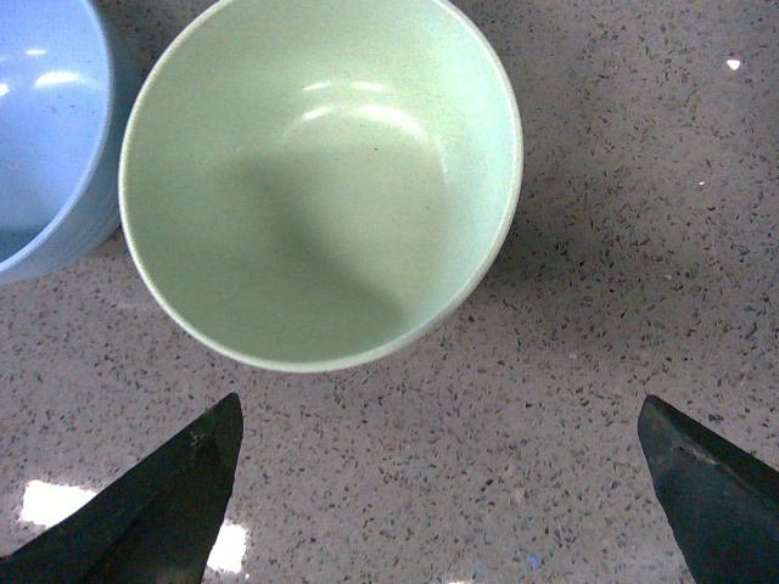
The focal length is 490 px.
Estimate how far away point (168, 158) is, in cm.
17.4
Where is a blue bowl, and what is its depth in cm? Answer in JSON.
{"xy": [43, 122], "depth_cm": 23.8}
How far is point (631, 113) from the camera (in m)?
0.190
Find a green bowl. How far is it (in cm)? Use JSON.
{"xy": [318, 183], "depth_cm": 20.9}
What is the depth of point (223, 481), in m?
0.090
